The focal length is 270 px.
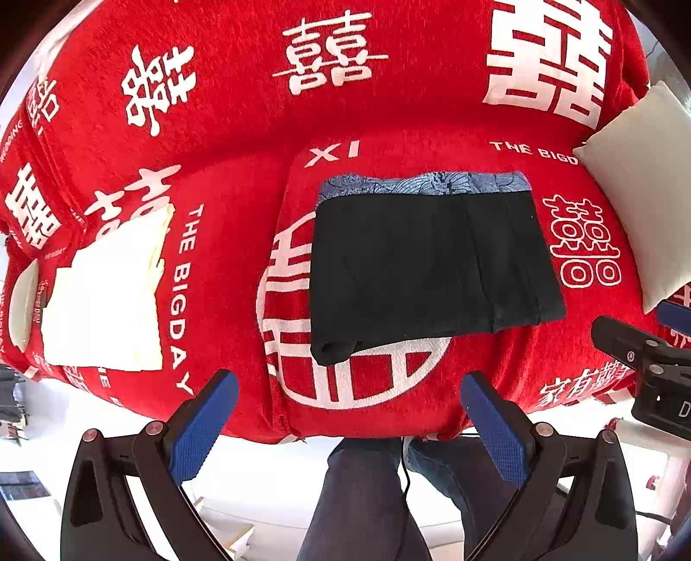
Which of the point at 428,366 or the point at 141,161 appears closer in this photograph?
the point at 428,366

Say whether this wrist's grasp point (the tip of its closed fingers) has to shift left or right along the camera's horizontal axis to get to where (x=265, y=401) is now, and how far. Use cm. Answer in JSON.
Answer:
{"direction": "left", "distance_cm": 11.4}

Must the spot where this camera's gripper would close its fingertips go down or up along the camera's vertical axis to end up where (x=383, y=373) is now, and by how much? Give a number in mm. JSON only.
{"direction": "down", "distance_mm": 61}

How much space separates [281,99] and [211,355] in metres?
0.437

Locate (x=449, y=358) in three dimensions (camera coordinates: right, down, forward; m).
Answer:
(0.123, 0.078, 0.297)

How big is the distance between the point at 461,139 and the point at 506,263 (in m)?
0.298

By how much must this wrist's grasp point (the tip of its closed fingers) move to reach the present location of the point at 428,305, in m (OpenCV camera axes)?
(0.079, -0.023, 0.121)

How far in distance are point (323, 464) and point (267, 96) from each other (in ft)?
3.372

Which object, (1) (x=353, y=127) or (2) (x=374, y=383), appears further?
(1) (x=353, y=127)

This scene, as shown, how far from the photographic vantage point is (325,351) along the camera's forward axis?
10.33 inches

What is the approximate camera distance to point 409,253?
0.268 meters

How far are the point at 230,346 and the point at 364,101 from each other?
1.491ft

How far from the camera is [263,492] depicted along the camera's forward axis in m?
0.766

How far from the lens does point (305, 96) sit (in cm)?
36.0

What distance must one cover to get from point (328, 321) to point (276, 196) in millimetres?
290

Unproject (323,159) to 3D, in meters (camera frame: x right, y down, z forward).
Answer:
(-0.042, -0.244, 0.436)

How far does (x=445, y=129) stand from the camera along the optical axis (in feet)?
1.343

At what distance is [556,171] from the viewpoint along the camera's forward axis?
13.88 inches

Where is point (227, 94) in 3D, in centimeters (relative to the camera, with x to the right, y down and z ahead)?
(-21.3, -35.7, 34.0)

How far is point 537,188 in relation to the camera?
34.4 centimetres

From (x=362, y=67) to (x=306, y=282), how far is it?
360mm

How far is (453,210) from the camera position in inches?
10.88

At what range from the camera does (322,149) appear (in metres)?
0.447

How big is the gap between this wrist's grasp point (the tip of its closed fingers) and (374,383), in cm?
19.9

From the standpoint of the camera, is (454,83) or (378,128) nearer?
(454,83)
